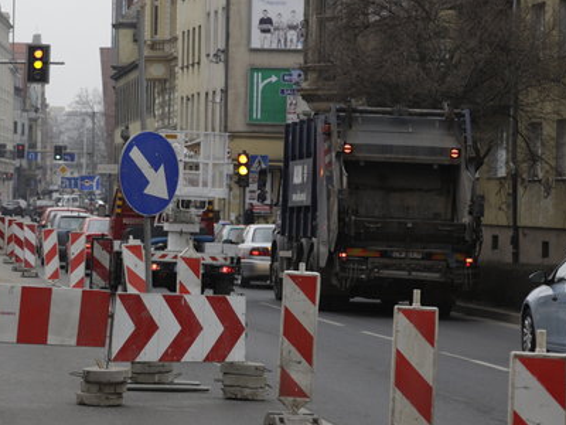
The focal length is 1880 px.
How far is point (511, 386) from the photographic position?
8.08 metres

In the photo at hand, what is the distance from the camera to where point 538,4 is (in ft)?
147

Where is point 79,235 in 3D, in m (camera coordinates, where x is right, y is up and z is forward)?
(-3.62, -0.42, 33.42)

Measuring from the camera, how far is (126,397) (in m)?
16.3

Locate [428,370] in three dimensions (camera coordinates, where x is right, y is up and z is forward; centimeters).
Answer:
(86, -93, 1121)

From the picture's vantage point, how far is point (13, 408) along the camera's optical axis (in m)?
15.2

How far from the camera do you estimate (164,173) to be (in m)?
16.8

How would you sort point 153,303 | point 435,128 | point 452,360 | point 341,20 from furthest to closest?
point 341,20, point 435,128, point 452,360, point 153,303

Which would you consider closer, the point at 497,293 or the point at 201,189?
the point at 497,293

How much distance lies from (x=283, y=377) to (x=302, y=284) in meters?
0.74

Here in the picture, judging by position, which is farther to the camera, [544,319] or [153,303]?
[544,319]

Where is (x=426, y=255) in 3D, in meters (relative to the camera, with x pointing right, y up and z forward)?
(2.27, -0.68, 29.98)

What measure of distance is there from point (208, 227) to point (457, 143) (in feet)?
49.3

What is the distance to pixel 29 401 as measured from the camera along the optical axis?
15790mm

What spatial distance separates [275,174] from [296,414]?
213ft

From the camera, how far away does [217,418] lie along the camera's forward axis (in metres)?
14.9

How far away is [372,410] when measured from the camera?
51.9ft

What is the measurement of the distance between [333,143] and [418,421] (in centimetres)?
1905

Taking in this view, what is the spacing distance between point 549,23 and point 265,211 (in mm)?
29097

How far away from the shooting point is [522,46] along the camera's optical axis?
37.2 meters

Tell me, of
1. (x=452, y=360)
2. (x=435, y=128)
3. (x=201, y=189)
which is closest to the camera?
(x=452, y=360)

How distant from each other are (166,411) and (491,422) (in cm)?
262
